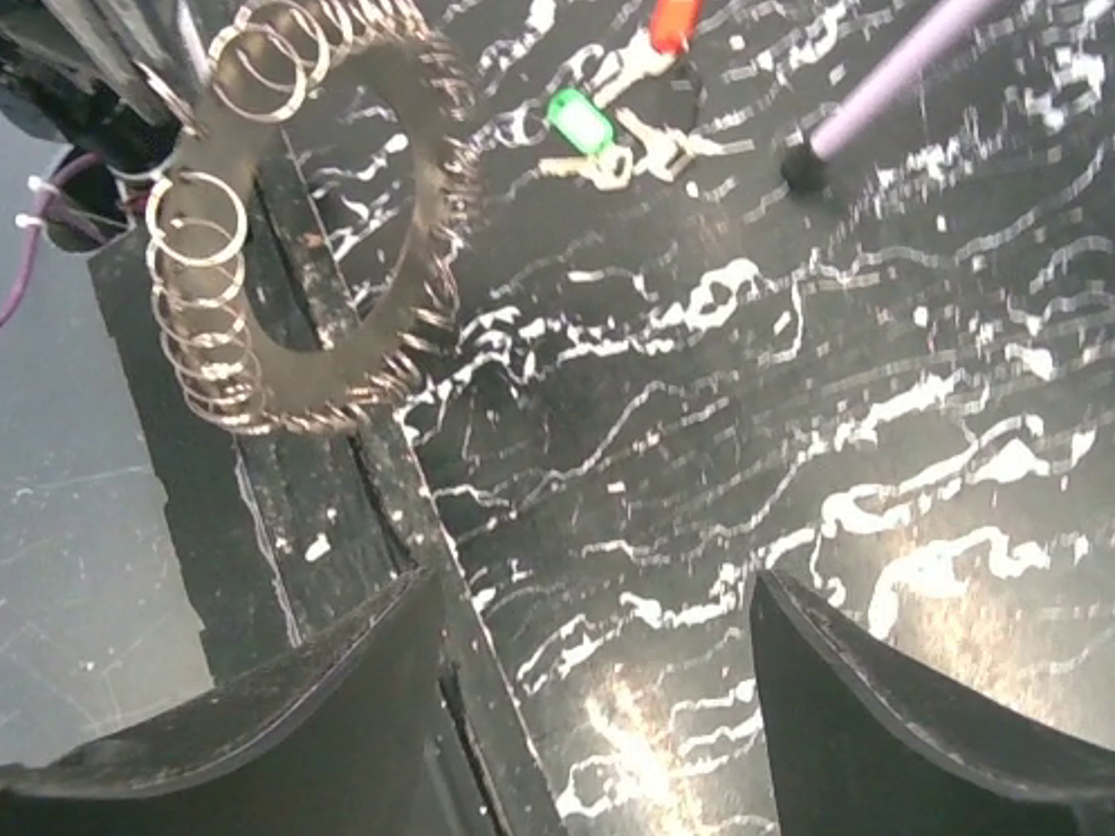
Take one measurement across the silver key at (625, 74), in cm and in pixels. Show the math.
Actual span: about 4.5 cm
Endpoints: (593, 102), (654, 49)
Span in the image = sqrt((654 - 593)^2 + (102 - 49)^2) = 81 px
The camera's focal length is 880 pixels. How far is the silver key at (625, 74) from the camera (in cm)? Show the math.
Distance from the camera = focal length * actual span / span in the image = 880 * 4.5 / 81 = 48.9 cm
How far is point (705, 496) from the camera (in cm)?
42.2
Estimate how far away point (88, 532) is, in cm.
51.5
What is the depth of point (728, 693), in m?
0.40
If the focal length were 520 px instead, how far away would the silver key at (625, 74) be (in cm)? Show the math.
Distance from the camera = focal length * actual span / span in the image = 520 * 4.5 / 81 = 28.9 cm
